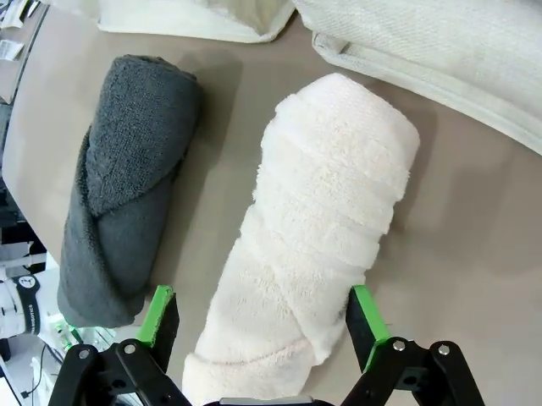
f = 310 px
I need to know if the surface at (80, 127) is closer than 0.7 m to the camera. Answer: yes
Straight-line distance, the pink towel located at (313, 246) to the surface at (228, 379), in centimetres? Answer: 8.6 cm
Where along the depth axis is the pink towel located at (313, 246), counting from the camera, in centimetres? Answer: 13.1 cm
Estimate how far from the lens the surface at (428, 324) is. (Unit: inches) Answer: 6.5 in
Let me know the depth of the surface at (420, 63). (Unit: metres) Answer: 0.130 m
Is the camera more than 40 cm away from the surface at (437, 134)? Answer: no
